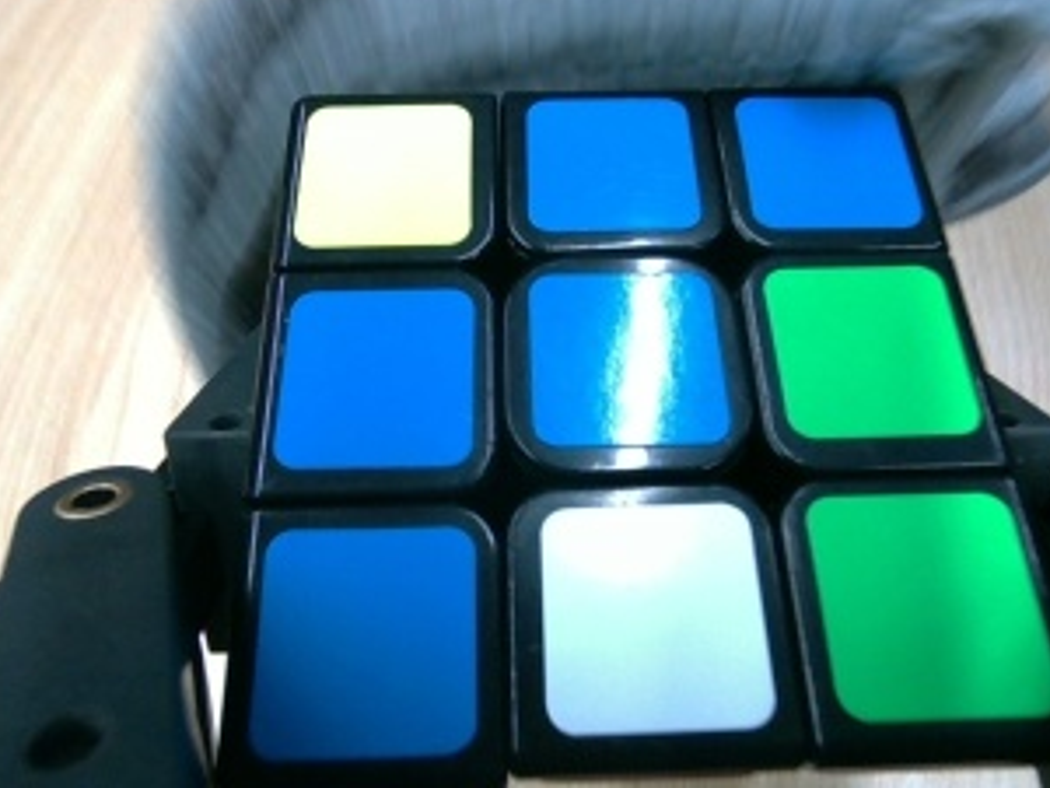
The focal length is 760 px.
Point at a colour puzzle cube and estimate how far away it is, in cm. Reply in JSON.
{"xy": [645, 551], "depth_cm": 6.5}
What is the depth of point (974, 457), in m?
0.067
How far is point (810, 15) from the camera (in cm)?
8.4
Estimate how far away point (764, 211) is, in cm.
7.8
